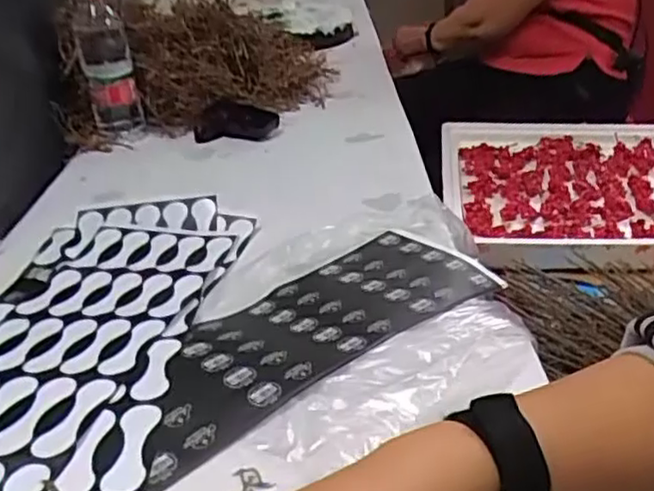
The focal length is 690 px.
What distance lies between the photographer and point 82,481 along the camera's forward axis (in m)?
0.430

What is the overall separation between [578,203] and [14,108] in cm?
81.2

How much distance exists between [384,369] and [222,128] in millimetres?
615

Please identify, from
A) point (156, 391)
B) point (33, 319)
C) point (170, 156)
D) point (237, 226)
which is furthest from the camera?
point (170, 156)

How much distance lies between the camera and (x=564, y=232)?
1.008m

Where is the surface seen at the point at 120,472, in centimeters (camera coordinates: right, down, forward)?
(-12.1, 13.5, 43.3)

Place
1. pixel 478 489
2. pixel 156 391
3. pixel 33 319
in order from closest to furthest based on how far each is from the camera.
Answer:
pixel 478 489
pixel 156 391
pixel 33 319

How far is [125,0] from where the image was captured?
3.628 ft

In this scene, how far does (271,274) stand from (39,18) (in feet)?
1.858

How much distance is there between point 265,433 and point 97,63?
0.715 metres

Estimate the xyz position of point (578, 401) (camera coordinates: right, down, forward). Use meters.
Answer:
(0.126, 0.079, 0.334)

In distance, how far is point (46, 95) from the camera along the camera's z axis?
3.191 ft

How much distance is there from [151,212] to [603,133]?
3.011ft

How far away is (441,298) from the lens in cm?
57.8

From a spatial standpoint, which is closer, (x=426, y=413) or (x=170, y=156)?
(x=426, y=413)

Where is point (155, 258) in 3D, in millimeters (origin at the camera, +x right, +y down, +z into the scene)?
(-164, 13, 696)

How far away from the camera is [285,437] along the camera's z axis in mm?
438

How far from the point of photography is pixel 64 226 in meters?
0.793

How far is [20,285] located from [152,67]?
46.0 cm

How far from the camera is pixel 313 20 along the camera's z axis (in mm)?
1502

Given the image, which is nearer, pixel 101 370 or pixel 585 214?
pixel 101 370

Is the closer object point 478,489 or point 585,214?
point 478,489

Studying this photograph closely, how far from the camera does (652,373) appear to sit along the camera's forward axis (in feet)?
1.100
